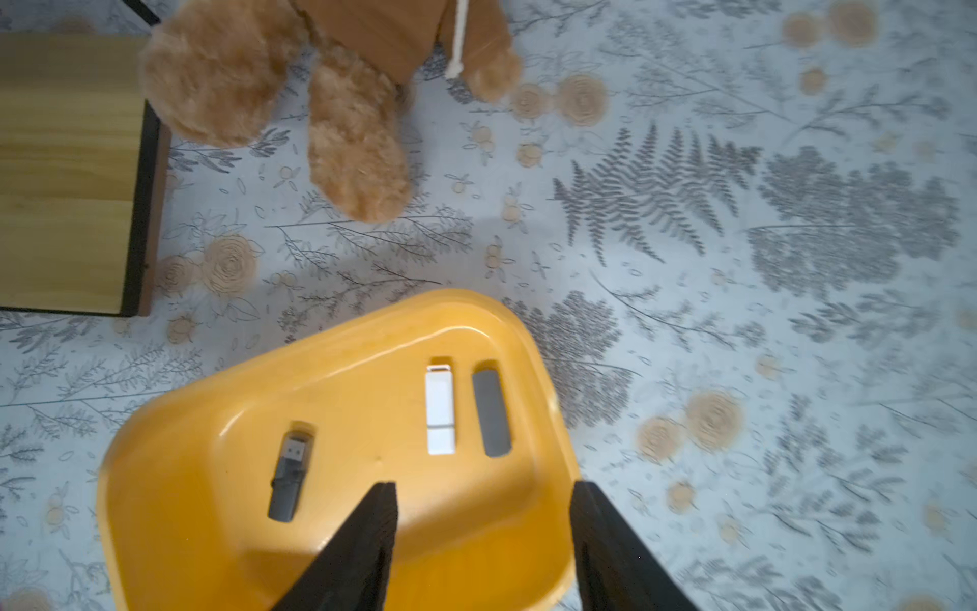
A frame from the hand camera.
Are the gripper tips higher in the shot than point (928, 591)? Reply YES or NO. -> YES.
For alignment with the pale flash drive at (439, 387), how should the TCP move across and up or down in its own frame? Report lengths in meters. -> Left 0.032 m, down 0.064 m.
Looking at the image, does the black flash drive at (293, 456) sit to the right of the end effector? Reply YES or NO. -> NO.
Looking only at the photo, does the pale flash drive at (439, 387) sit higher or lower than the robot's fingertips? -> Higher.
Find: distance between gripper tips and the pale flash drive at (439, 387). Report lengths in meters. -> Approx. 0.143 m.
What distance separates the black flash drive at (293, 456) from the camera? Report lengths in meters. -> Approx. 0.233 m.
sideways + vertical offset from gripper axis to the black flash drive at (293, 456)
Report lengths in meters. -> Left 0.131 m, down 0.103 m.
